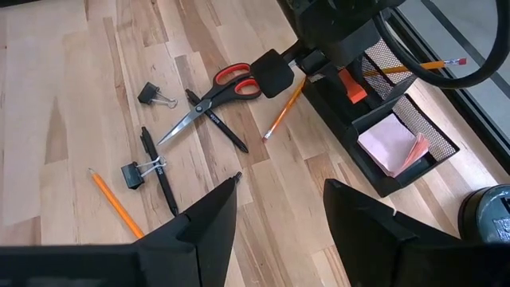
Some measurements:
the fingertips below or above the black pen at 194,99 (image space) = below
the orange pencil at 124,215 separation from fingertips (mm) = 292
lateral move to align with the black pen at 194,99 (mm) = 112 to the left
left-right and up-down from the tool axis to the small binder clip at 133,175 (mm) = 177 to the left; 102 down
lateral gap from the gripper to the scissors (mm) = 64 to the left
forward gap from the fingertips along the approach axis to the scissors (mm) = 306
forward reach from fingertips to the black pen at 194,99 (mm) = 299
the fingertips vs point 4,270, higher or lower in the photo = higher
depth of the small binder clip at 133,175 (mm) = 338
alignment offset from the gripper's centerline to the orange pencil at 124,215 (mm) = 182 to the left; 143 down
